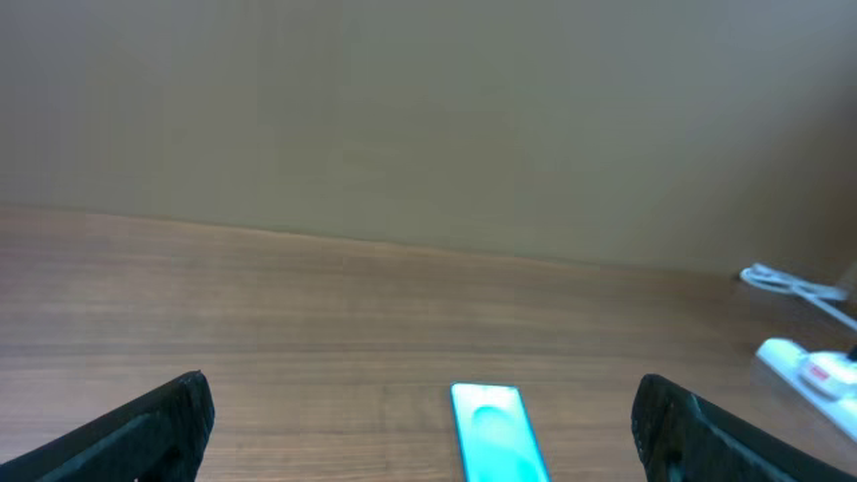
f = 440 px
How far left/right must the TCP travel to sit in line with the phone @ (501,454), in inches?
right by 2.4
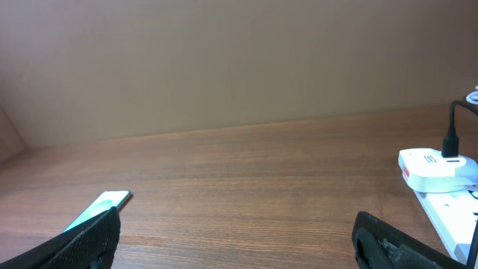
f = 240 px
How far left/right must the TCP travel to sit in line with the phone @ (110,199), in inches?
left by 9.6
